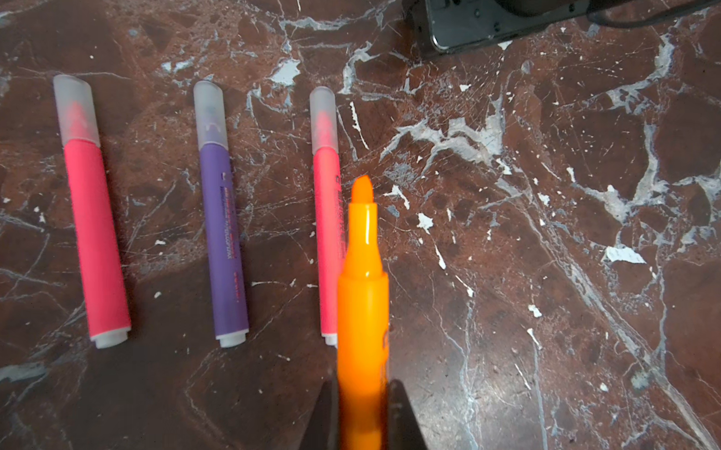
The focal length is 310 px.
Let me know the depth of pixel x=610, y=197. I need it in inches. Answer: It's 8.0 in away.
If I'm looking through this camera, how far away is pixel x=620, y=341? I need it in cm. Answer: About 18.3 cm.
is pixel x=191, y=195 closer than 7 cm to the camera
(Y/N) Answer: N
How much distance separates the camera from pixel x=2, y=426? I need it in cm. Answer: 14.2 cm, roughly.
